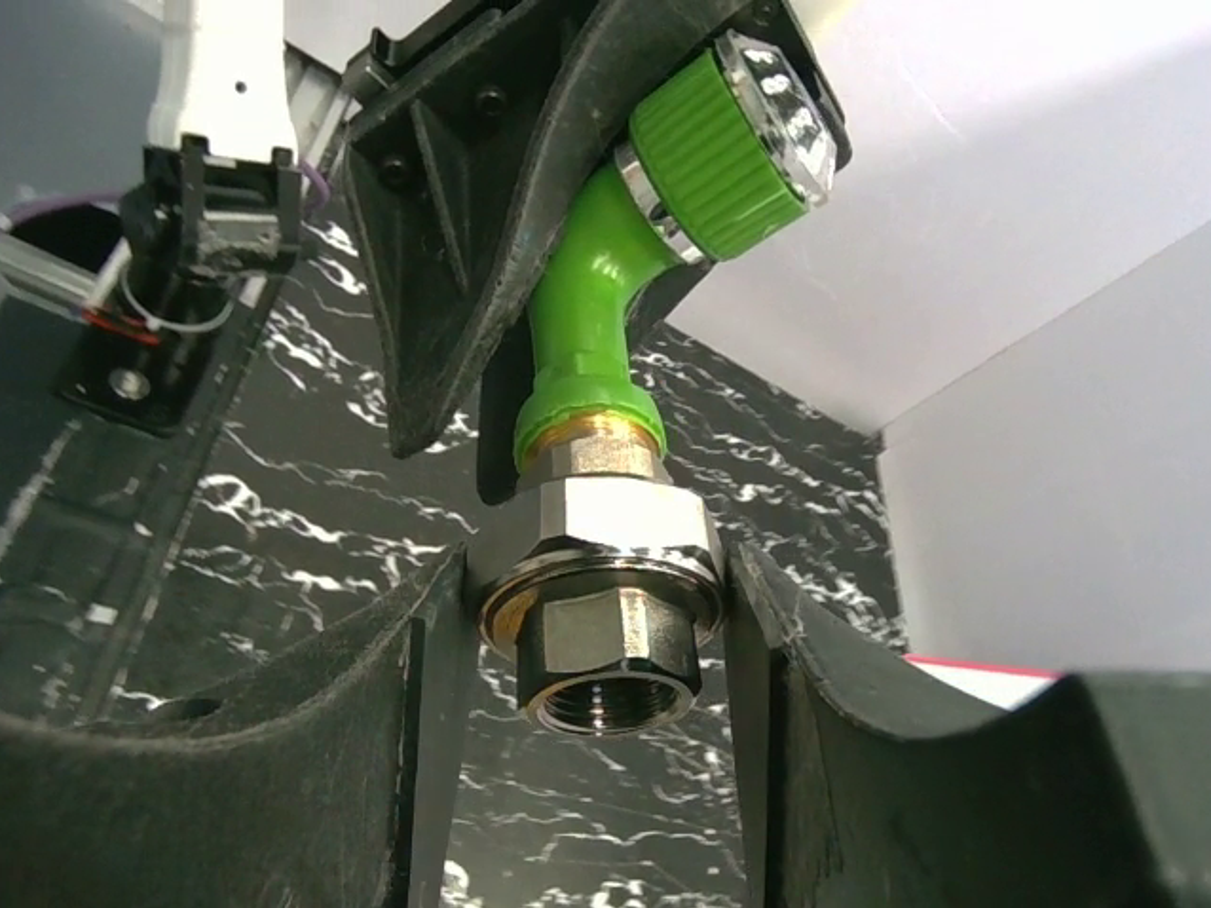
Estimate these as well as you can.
Estimate the metal fitting at (x=595, y=555)'s real width, not how big it looks in the image. In centimetres, please.
3.8 cm.
